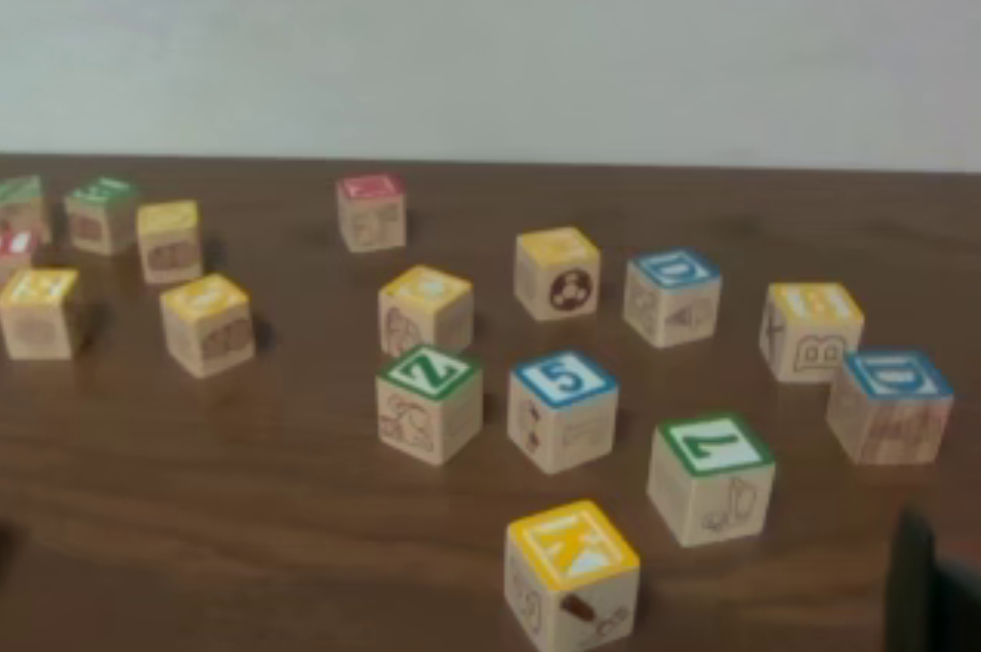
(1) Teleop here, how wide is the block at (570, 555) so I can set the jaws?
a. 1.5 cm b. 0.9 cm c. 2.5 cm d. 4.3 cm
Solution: d
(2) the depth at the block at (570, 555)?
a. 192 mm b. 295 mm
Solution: b
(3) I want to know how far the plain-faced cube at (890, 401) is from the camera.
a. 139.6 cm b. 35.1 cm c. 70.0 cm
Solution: b
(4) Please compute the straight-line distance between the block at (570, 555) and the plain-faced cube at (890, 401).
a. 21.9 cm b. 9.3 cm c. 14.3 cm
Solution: c
